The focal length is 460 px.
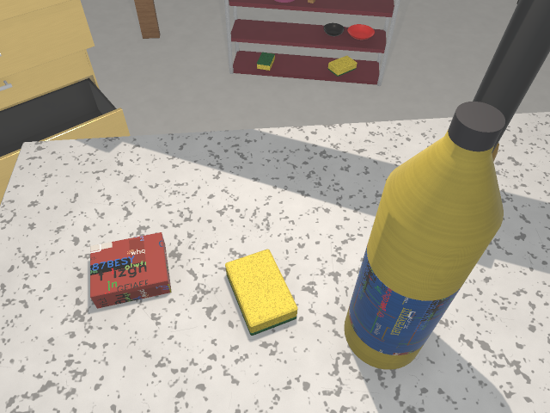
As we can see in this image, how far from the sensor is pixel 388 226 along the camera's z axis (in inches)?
13.55

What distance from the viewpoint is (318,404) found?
469 mm

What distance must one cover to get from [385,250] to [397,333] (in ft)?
0.359

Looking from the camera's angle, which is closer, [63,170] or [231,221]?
[231,221]

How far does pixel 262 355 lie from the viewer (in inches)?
19.75

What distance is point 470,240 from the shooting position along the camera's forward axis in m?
0.314

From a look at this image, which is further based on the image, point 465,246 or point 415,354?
point 415,354

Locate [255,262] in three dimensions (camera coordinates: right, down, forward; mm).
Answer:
(-23, 68, 548)

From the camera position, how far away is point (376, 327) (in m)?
0.435

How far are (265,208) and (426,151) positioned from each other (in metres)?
0.341

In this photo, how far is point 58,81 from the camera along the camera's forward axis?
4.784 ft

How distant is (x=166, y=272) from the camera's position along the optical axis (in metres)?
0.535

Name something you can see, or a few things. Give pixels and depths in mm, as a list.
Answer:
- sponge (260, 292): 523 mm
- bottle (426, 239): 318 mm
- box (129, 270): 535 mm

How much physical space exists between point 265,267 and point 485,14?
256.4cm

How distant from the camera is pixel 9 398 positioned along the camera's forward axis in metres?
0.469

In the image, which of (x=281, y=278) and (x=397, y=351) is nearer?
(x=397, y=351)

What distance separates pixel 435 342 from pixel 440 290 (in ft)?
0.596

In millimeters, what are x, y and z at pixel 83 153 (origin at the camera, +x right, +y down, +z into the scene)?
(-295, -82, 702)
